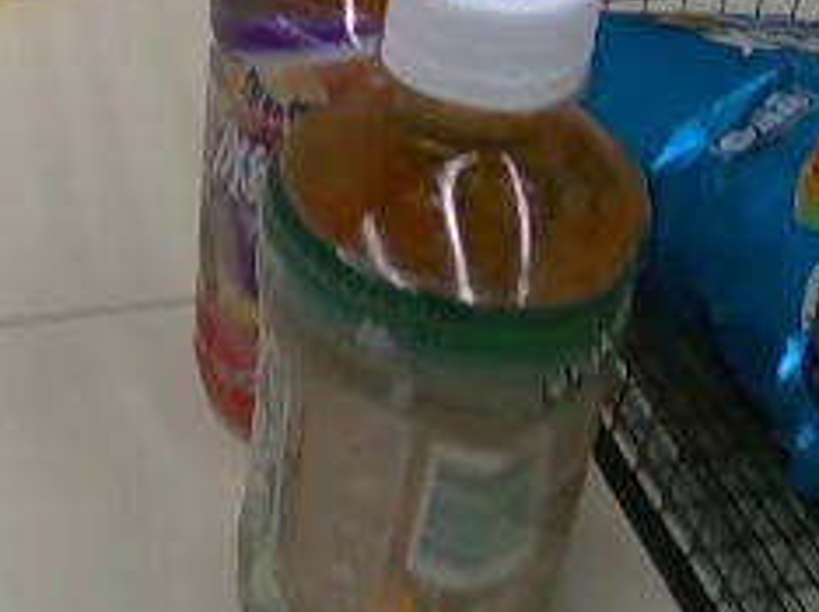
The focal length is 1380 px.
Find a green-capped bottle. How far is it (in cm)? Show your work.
Location: (449, 222)
Edges: (261, 281), (609, 360)
Size in pixels = sqrt((609 - 261)**2 + (360 - 281)**2) = 357 px
Actual size ~ 5.5 cm
Distance = focal length * actual size / size in pixels = 1380 * 5.5 / 357 = 21.3 cm
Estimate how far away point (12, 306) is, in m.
0.361
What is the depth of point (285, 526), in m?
0.244
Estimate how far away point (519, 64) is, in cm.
18.9
